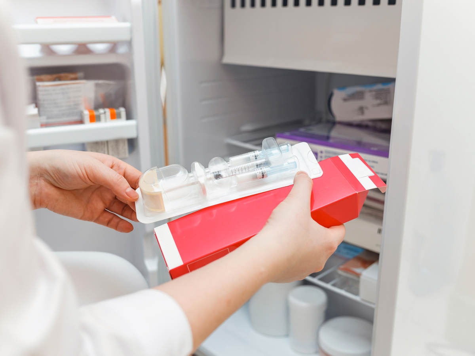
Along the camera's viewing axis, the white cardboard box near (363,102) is 843 mm out.
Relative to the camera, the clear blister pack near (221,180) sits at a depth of 603 mm.
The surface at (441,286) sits 649 mm from the camera.
